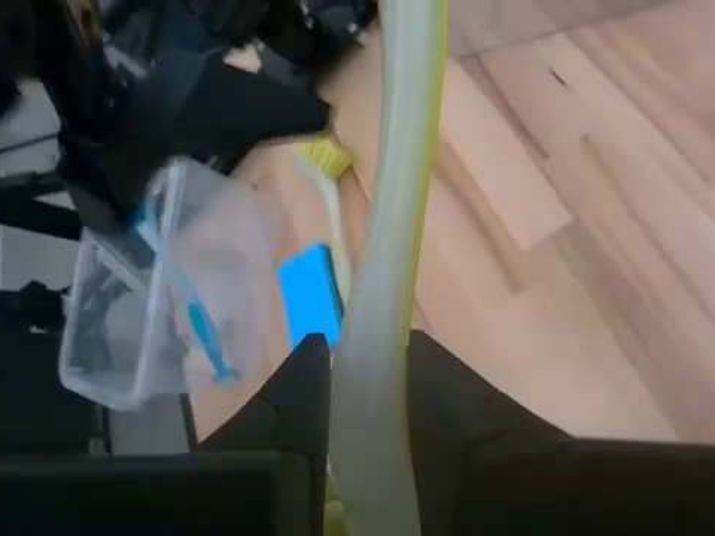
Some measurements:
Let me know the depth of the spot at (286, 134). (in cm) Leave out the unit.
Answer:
15.5
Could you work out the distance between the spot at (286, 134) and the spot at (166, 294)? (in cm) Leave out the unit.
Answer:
30.2
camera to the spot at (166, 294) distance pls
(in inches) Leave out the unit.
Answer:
16.2
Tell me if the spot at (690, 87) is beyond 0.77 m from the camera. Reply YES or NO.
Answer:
NO.
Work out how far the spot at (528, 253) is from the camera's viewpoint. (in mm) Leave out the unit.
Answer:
369
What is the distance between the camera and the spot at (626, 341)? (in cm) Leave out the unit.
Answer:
32.0
